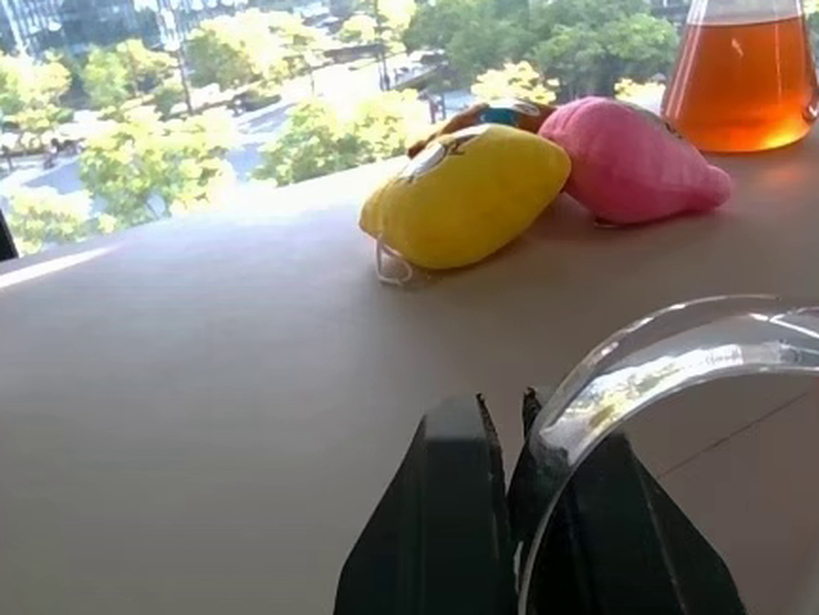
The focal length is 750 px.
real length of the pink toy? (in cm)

Roughly 8.9 centimeters

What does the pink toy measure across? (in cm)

Roughly 6.0 centimeters

